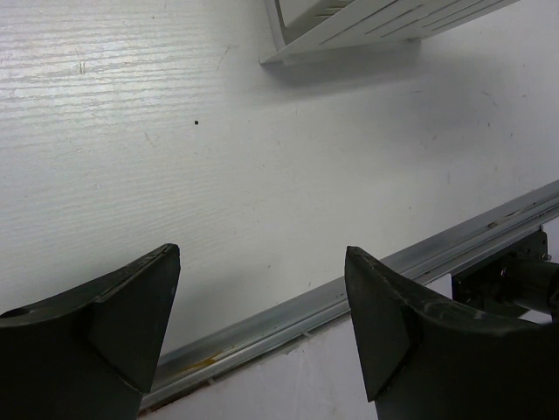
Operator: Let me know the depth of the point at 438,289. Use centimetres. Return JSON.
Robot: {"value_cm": 38.4}
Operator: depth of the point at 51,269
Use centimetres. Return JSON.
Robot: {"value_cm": 21.3}
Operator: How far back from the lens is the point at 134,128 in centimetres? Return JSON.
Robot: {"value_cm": 22.8}
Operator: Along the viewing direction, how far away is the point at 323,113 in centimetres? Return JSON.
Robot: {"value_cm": 29.7}
